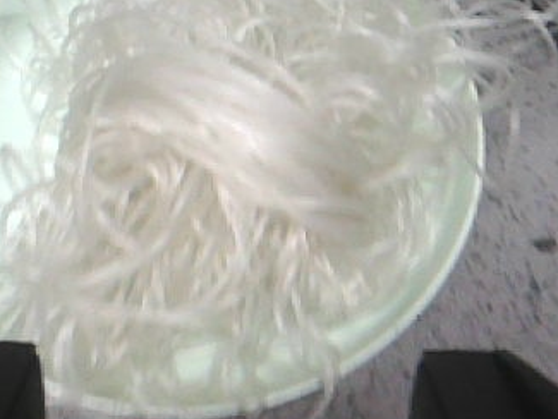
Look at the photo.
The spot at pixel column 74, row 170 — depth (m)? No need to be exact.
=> Approximately 0.22 meters.
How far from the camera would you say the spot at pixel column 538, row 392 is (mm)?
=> Around 97 millimeters.
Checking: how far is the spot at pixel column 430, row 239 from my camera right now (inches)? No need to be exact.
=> The spot at pixel column 430, row 239 sits about 10 inches away.
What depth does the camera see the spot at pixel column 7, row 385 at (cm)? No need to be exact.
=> It's roughly 10 centimeters from the lens.
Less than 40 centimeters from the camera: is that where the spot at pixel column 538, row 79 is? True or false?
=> true
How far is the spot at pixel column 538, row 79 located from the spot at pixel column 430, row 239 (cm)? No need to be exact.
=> 9 centimeters or so.
